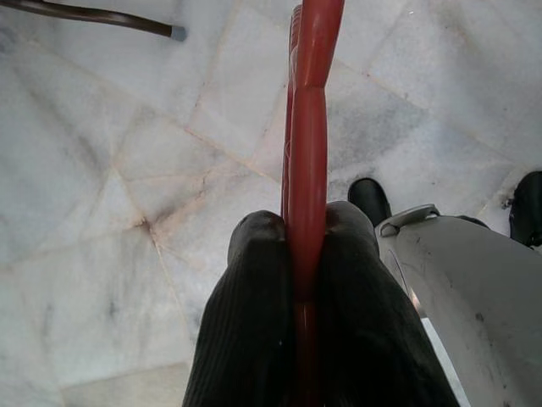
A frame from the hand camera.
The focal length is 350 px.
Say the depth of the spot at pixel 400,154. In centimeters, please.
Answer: The distance between the lens and the spot at pixel 400,154 is 62.2 cm.
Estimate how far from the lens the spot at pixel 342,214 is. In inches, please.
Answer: The distance between the lens and the spot at pixel 342,214 is 3.1 in.
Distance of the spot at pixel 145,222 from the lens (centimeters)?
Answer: The z-distance from the camera to the spot at pixel 145,222 is 71.4 cm.
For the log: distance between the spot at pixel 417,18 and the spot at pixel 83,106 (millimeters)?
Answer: The actual distance between the spot at pixel 417,18 and the spot at pixel 83,106 is close to 669 mm.
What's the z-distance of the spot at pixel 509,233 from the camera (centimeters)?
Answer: Along the camera's viewing axis, the spot at pixel 509,233 is 61.2 cm out.
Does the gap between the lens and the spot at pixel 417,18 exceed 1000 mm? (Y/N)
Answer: N
